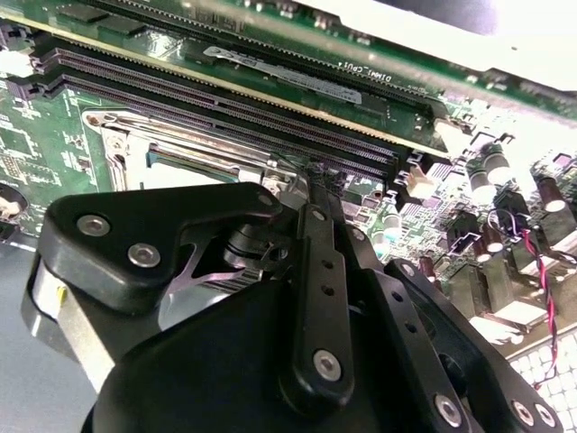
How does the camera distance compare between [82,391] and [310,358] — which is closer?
[310,358]

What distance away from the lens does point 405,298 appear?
9.3cm

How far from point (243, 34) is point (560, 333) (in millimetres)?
166

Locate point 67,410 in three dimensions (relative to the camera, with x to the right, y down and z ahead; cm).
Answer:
(-11.5, 10.3, 18.5)

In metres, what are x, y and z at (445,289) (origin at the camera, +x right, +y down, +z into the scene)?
(0.083, 0.039, 0.187)

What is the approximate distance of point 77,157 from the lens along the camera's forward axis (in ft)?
0.564

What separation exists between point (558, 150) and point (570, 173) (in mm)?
12

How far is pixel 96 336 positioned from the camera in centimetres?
6.4

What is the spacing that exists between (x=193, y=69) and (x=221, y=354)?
2.73 inches

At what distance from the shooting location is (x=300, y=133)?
138 millimetres

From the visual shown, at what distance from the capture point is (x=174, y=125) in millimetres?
145

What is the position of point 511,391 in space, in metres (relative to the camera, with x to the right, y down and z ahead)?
(0.051, 0.040, 0.080)

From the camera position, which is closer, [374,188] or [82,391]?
[374,188]

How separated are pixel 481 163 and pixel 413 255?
61mm

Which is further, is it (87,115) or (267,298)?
(87,115)

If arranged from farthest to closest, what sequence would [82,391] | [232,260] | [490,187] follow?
[82,391]
[490,187]
[232,260]

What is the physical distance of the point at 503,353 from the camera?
168 millimetres

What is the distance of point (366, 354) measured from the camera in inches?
3.11

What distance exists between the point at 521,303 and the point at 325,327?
0.389ft

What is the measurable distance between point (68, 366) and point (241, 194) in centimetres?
16.6

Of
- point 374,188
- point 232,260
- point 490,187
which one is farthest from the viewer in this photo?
point 374,188

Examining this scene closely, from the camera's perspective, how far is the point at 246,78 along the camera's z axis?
0.097 metres

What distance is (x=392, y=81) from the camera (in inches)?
4.64
